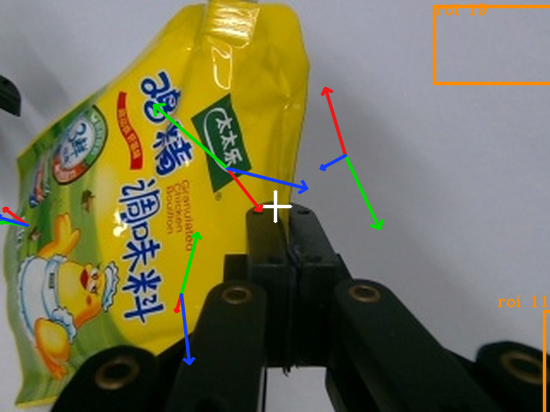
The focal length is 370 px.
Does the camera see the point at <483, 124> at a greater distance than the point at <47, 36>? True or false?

False

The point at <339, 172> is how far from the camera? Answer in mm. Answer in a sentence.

The camera is separated from the point at <339, 172> by 202 millimetres.

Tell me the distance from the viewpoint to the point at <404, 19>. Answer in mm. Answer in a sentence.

The point at <404, 19> has a depth from the camera of 223 millimetres.

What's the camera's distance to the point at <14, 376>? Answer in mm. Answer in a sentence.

The z-distance from the camera to the point at <14, 376> is 192 millimetres.

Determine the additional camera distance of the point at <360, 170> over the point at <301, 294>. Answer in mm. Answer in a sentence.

The depth gap between the point at <301, 294> and the farther point at <360, 170> is 120 millimetres.

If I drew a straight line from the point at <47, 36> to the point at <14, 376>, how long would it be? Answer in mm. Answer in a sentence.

The segment joining the point at <47, 36> and the point at <14, 376> has a length of 227 millimetres.

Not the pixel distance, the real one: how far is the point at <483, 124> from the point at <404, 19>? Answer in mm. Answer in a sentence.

The straight-line distance between the point at <483, 124> and the point at <404, 19> is 77 millimetres.

